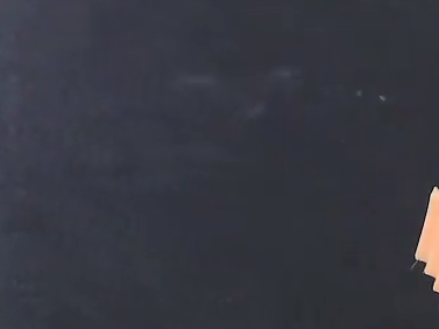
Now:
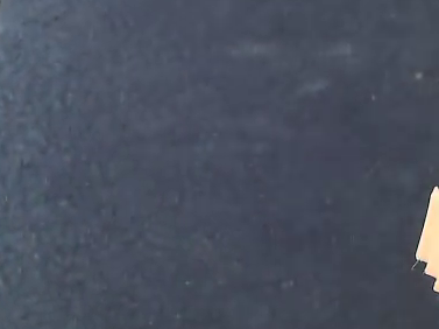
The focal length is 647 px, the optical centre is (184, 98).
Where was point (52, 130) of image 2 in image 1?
[10, 167]
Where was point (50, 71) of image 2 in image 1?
[7, 113]
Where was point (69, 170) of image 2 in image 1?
[25, 204]
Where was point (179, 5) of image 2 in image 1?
[126, 44]
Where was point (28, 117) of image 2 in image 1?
out of view
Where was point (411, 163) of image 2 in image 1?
[356, 179]
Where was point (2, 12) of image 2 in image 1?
out of view
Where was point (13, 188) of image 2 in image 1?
out of view
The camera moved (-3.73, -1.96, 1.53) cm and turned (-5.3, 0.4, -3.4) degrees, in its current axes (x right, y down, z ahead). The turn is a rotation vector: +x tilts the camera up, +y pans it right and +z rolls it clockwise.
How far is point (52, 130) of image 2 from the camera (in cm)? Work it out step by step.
Match in image 1: (10, 167)
Lens distortion: too large to triangulate
Estimated depth: about 40.0 cm
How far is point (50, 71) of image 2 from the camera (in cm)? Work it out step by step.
Match in image 1: (7, 113)
Lens distortion: too large to triangulate
Estimated depth: about 41.9 cm
